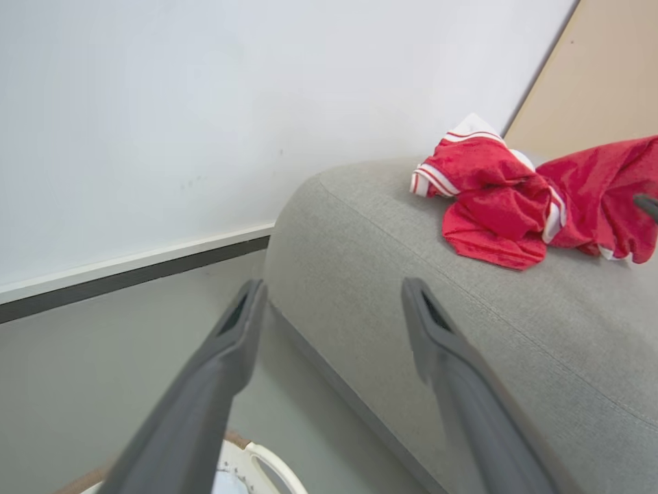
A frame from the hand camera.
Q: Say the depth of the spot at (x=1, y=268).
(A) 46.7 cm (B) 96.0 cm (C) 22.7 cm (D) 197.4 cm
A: A
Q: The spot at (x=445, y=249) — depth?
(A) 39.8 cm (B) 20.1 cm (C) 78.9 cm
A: A
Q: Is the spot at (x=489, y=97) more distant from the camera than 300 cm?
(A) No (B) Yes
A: A
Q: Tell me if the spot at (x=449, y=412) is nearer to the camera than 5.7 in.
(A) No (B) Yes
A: B
